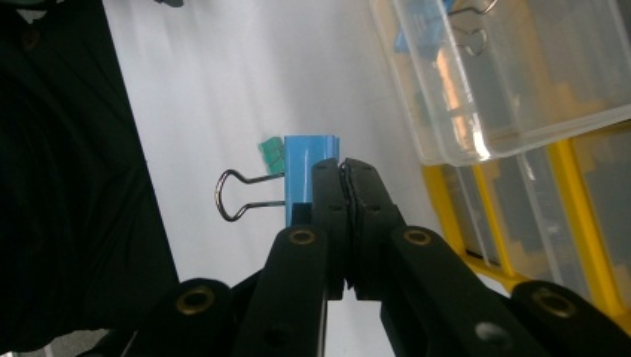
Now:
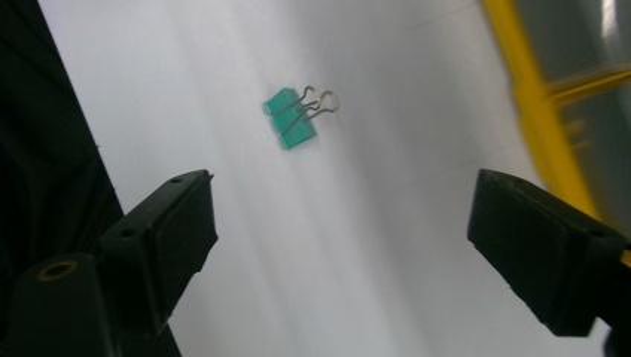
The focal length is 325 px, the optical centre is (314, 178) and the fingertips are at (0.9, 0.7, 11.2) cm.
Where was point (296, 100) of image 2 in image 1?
[280, 145]
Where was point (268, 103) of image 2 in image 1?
[262, 144]
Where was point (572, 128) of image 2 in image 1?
[450, 180]
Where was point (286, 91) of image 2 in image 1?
[274, 139]
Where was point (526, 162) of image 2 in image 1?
[427, 200]
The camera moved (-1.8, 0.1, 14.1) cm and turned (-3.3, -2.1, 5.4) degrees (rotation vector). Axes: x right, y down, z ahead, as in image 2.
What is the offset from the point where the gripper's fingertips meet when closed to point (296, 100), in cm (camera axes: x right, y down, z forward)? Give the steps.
Same point in image 1: (280, 145)
Lens distortion: small
Without the rotation = (280, 145) rotated by (3.3, 2.1, -5.4) degrees = (288, 129)
Parallax in y = 129 − 100 = 29 px
Pixels from centre = 129 − 178 = -49 px
Depth = (focal length × move down − pixels from centre × move ahead) ÷ parallax = (325 × 0.1 − (-49) × 14.1) ÷ 29 = (32.5 − (-690.9)) ÷ 29 = 723.4 ÷ 29 = 24.9 cm
Right of the camera = (x − centre x) × depth ÷ focal length = (296 − 314) × 24.9 ÷ 325 = -1.4 cm
Down from the camera = (y − centre y) × depth ÷ focal length = (100 − 178) × 24.9 ÷ 325 = -6.0 cm
From the fingertips = (right, down, depth) − fingertips = (-1.4, -6.0, 24.9) − (0.9, 0.7, 11.2) = (-2.3, -6.7, 13.7) cm
Between the fingers? no
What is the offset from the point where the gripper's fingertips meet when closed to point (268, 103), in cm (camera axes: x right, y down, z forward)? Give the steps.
Same point in image 1: (262, 144)
Lens distortion: small
Without the rotation = (262, 144) rotated by (3.3, 2.1, -5.4) degrees = (270, 130)
Parallax in y = 130 − 103 = 27 px
Pixels from centre = 130 − 178 = -48 px
Depth = (focal length × move down − pixels from centre × move ahead) ÷ parallax = (325 × 0.1 − (-48) × 14.1) ÷ 27 = (32.5 − (-676.8)) ÷ 27 = 709.3 ÷ 27 = 26.3 cm
Right of the camera = (x − centre x) × depth ÷ focal length = (268 − 314) × 26.3 ÷ 325 = -3.7 cm
Down from the camera = (y − centre y) × depth ÷ focal length = (103 − 178) × 26.3 ÷ 325 = -6.1 cm
From the fingertips = (right, down, depth) − fingertips = (-3.7, -6.1, 26.3) − (0.9, 0.7, 11.2) = (-4.6, -6.8, 15.1) cm
Between the fingers? no
